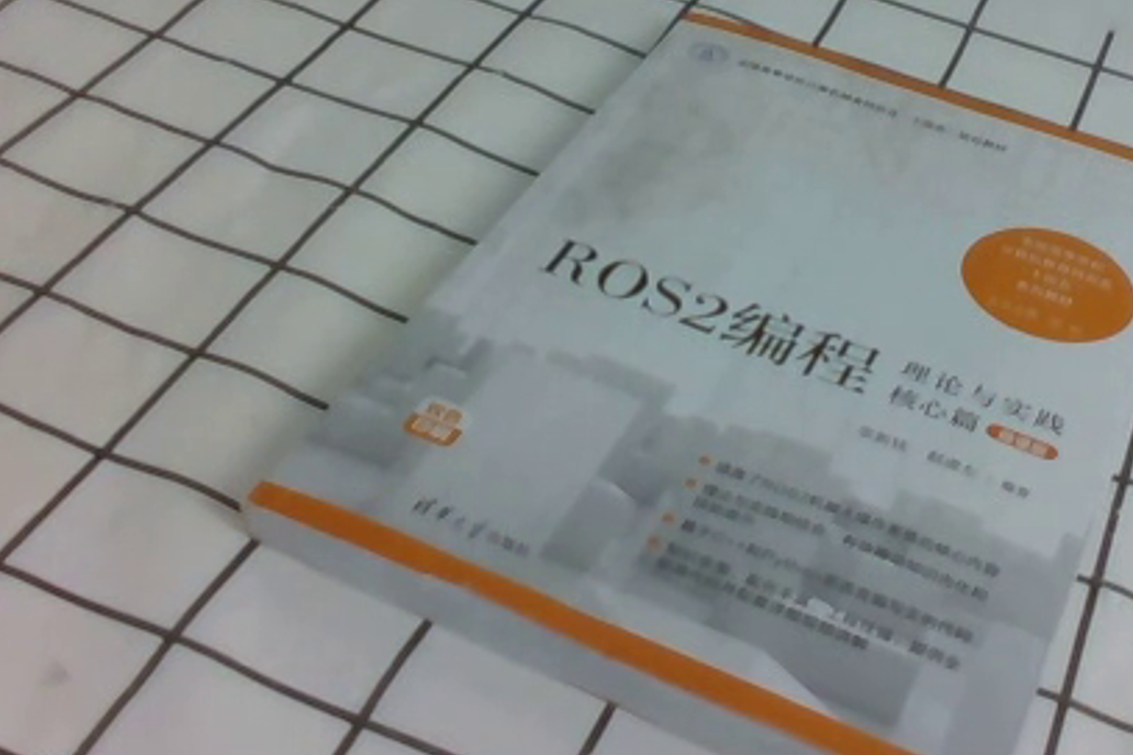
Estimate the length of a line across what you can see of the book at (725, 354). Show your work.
Physical size ≈ 18.8 cm
Edges: (481, 242), (1093, 523)
Apparent size = √((1093 − 481)² + (523 − 242)²) = 673 px
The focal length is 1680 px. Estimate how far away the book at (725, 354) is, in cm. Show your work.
Depth = focal length × physical size / apparent size = 1680 × 18.8 / 673 = 46.9 cm
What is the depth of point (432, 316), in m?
0.463
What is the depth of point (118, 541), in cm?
40.9
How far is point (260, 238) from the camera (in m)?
0.496
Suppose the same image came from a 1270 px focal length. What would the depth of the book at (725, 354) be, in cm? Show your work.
Depth = focal length × physical size / apparent size = 1270 × 18.8 / 673 = 35.5 cm
